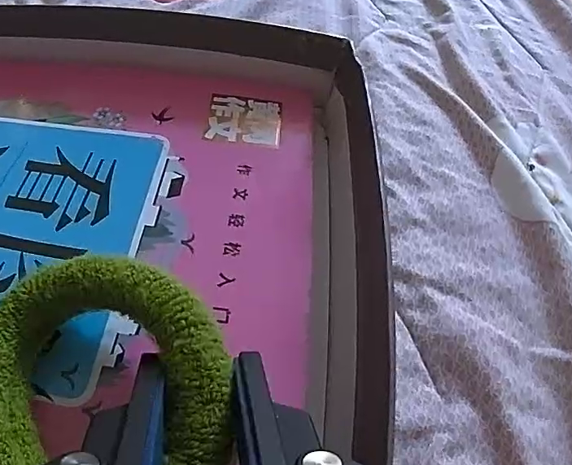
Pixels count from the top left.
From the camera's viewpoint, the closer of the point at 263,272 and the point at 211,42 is the point at 263,272.
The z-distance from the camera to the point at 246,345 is 5.5in.
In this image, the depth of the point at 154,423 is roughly 3.5in.
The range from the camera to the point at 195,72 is 8.7in.
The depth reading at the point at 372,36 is 11.0in.
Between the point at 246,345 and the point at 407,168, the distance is 4.4in.
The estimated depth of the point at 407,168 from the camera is 8.2in.
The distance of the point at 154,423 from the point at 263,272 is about 3.0in.
